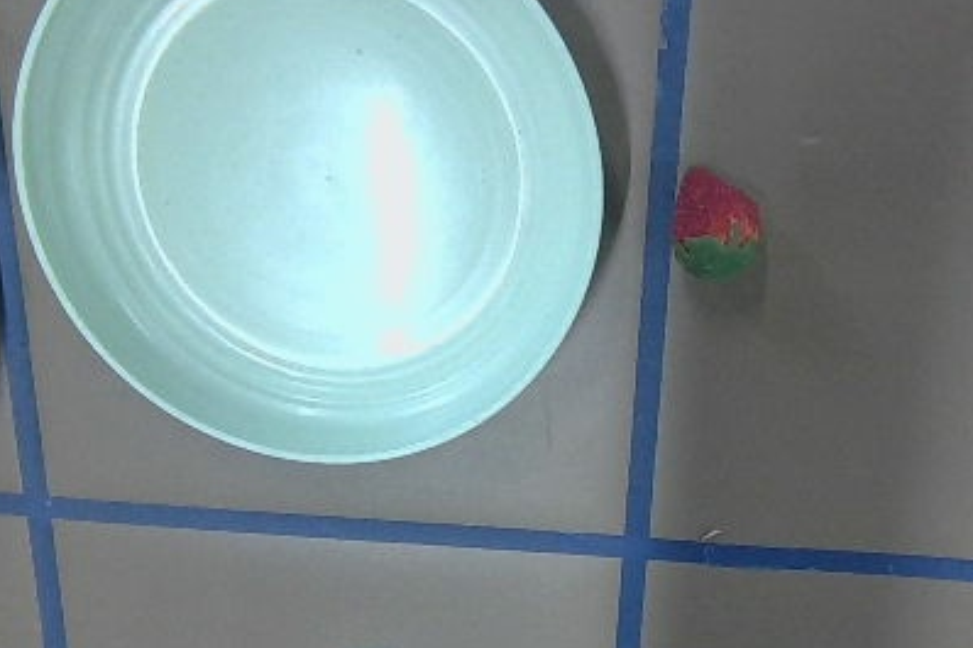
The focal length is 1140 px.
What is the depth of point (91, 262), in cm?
39.8
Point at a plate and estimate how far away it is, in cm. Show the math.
Position in the image: (309, 150)
Edge pixels: (15, 165), (597, 165)
Apparent size = 597 − 15 = 582 px
True size ≈ 19.4 cm
Distance from the camera = focal length × true size / apparent size = 1140 × 19.4 / 582 = 38.0 cm
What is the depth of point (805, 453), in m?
0.44
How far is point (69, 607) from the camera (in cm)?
46.7
